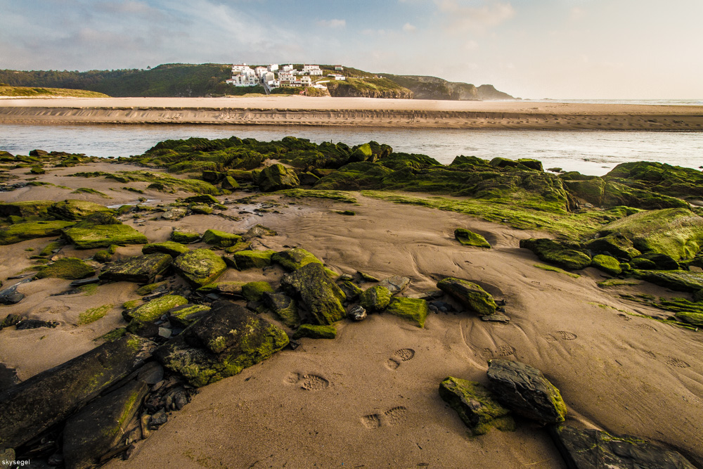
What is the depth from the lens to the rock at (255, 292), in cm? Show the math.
Edges: (241, 291), (273, 291)
Physical span across the line of sight ~ 38.9 cm
Span in pixels = 273 - 241 = 32 px
Focal length ~ 300 px
Depth = focal length * physical span / span in pixels = 300 * 38.9 / 32 = 364.7 cm
